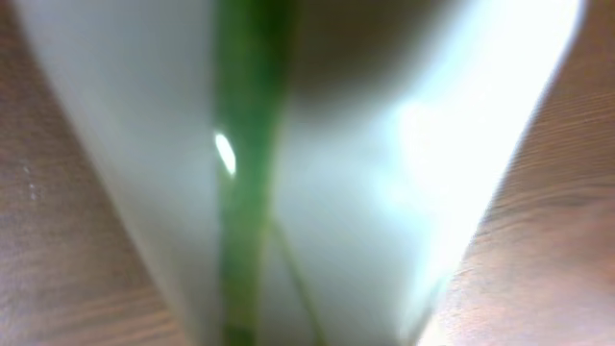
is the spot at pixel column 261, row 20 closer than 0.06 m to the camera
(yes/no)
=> no
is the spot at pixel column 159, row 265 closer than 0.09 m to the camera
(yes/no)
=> no
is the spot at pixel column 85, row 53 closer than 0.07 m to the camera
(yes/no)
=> no
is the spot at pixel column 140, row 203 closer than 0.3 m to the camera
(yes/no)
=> yes
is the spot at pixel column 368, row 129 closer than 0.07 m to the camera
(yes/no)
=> no
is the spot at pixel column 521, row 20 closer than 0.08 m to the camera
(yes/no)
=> no
